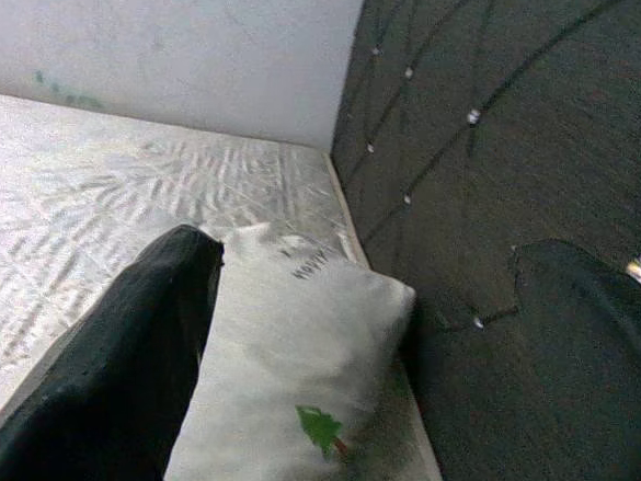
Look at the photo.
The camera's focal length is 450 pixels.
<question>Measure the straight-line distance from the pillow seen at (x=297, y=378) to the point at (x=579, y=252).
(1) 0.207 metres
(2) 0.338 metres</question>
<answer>2</answer>
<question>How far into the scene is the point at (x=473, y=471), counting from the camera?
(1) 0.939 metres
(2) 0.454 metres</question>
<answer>2</answer>
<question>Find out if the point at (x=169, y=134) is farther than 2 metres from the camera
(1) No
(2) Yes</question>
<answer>1</answer>
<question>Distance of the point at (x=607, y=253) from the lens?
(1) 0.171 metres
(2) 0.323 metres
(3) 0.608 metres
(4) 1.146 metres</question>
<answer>2</answer>
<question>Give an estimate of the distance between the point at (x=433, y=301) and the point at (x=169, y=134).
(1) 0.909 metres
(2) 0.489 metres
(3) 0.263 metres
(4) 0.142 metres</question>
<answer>1</answer>
